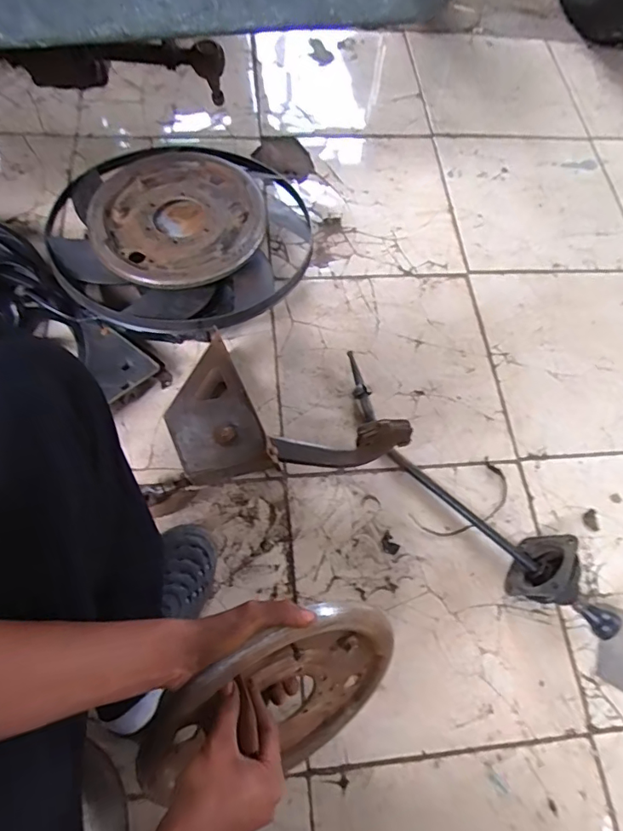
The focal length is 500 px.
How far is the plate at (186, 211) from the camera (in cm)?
86.9
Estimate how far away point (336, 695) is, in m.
0.545
